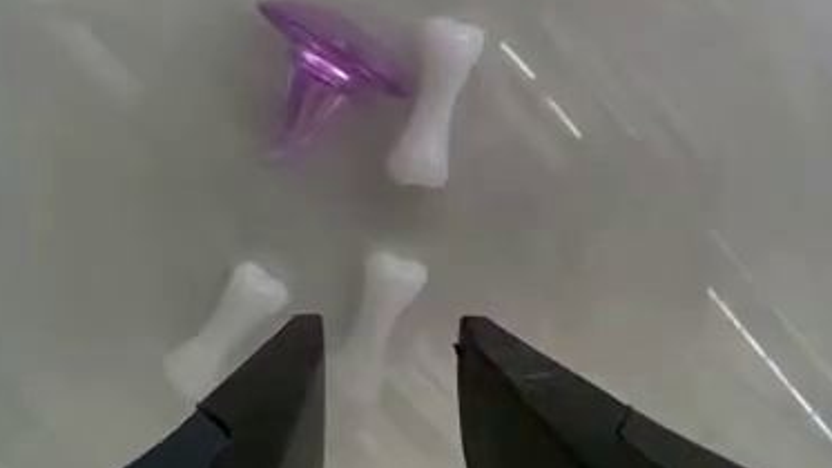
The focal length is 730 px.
The horizontal and vertical correction to target the small white bone at [453, 39] is 0.7cm to the right and 4.5cm up.
The along-axis distance from the fingertips to the small white bone at [453, 39] works out to 1.6cm.
